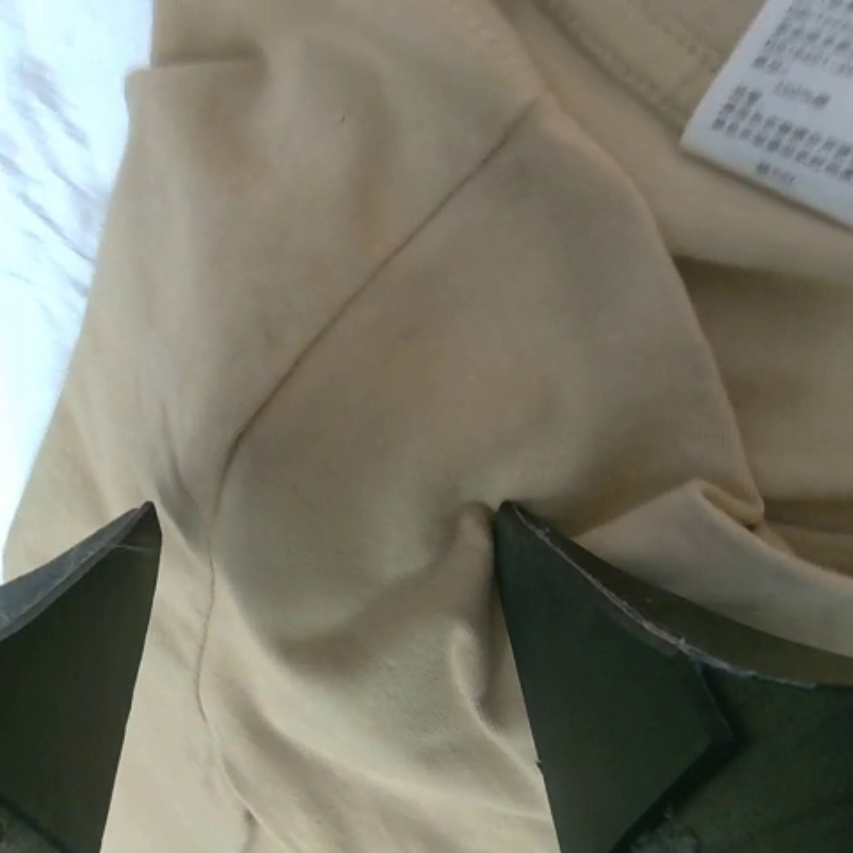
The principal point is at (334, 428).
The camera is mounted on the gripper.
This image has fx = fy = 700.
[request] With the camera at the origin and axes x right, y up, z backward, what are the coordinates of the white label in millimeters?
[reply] (73, 49, -108)
